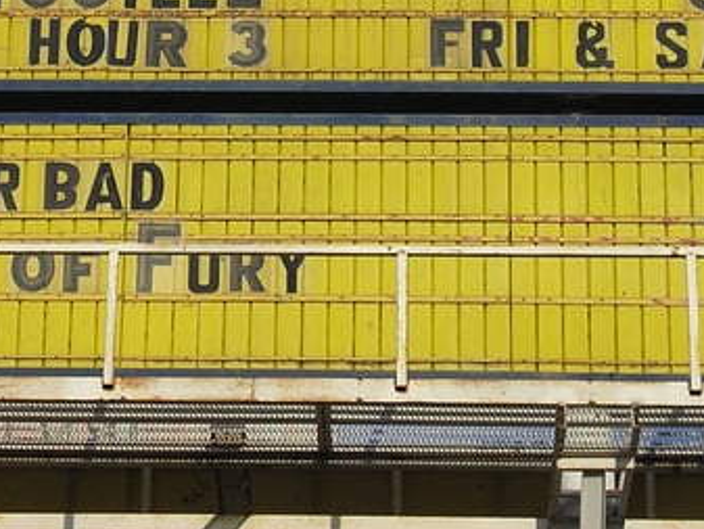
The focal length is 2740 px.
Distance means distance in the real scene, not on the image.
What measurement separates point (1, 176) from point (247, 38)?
7.27 feet

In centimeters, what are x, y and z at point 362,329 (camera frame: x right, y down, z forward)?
(8, 48, 2052)

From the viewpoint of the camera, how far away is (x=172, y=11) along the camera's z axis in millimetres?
21514

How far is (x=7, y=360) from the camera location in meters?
20.4

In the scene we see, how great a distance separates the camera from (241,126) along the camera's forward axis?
21.2 meters

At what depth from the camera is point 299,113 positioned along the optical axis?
69.9 feet

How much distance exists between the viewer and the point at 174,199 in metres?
20.9

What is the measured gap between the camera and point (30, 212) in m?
20.9

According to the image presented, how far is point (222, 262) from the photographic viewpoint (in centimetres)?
2070

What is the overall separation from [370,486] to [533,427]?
80.4 inches

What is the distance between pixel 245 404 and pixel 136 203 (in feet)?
6.78

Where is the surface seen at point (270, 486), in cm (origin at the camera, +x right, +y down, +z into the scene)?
(-65, 176, 2188)

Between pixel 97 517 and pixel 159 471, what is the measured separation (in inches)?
30.7

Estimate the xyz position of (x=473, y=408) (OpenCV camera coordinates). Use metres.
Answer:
(0.87, 1.04, 19.93)

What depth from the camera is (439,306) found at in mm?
20590

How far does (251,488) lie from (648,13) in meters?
4.88

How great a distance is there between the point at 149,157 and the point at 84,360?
67.1 inches

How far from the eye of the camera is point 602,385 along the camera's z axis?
65.1ft
